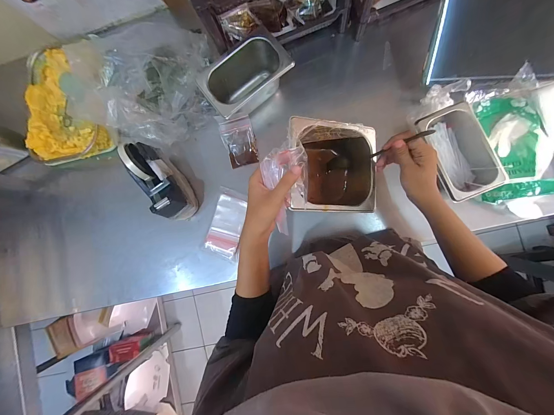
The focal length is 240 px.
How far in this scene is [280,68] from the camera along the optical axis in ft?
1.551

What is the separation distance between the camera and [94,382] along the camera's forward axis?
1.340 meters

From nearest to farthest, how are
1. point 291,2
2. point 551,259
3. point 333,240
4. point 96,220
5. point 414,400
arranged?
point 414,400 → point 333,240 → point 291,2 → point 96,220 → point 551,259

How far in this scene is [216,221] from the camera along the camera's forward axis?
56.4 centimetres

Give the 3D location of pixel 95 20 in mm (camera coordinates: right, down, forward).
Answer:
(-449, -462, 594)

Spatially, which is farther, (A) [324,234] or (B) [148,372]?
(B) [148,372]

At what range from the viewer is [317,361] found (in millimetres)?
213

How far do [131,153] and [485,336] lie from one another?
1.843 ft

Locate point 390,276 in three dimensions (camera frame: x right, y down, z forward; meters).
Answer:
(0.138, 0.084, 0.293)

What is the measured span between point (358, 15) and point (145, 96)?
51.7cm

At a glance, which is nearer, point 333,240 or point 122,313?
point 333,240

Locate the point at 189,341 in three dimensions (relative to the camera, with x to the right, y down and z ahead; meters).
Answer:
(-0.545, 0.839, 1.505)

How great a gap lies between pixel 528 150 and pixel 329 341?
0.546m

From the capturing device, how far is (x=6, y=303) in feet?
2.121

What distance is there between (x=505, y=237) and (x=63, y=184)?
1981 millimetres

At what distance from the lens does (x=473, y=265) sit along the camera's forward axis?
363mm

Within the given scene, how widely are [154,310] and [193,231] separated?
1.087 m

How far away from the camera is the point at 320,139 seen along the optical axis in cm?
42.5

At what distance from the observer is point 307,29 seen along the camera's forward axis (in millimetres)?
555

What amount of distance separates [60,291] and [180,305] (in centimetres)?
97.1

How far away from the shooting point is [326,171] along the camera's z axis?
0.513 meters

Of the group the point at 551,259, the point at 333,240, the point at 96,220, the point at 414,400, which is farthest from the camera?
the point at 551,259

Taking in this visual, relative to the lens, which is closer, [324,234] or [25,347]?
[324,234]
